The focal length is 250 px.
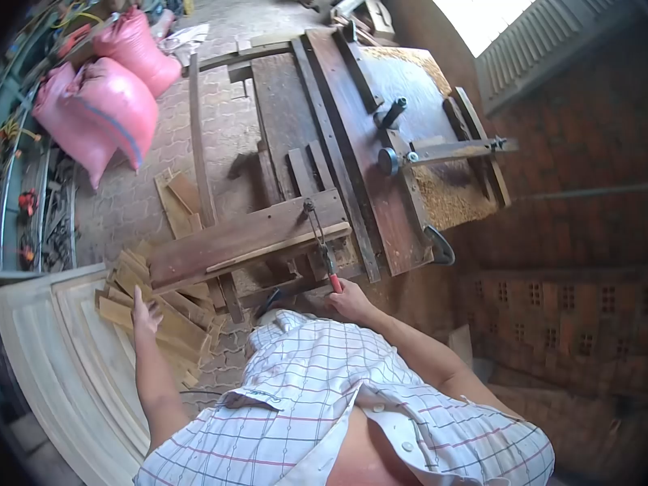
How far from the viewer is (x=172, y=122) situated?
4.440ft

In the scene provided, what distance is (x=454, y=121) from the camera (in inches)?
29.54

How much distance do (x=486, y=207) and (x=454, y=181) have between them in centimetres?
15.8

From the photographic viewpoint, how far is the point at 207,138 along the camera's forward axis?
1.366 m

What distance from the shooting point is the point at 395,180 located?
682 millimetres

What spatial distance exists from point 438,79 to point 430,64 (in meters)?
0.085

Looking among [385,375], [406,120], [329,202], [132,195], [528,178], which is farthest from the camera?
[132,195]

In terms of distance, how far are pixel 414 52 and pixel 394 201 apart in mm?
712

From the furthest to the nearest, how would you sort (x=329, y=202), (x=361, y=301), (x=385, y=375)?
1. (x=329, y=202)
2. (x=361, y=301)
3. (x=385, y=375)

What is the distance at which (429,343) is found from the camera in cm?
41.4

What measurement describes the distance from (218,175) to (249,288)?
68.7 centimetres

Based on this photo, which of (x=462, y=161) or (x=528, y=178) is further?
(x=528, y=178)

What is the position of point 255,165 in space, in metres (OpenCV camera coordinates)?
(-0.402, -0.448, 1.365)

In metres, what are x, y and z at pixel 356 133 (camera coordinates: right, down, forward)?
(0.092, -0.323, 0.683)

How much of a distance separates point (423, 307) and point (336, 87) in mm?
1366

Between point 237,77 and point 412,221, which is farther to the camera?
point 237,77

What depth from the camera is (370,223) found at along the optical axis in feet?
2.288

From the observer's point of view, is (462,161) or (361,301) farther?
(462,161)

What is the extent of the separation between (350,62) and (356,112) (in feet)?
0.724

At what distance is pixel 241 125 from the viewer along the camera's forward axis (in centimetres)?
141.0

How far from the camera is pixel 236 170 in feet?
4.479

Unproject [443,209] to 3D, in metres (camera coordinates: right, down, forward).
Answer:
(0.378, -0.106, 0.728)

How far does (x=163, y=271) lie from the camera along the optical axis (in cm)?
58.1
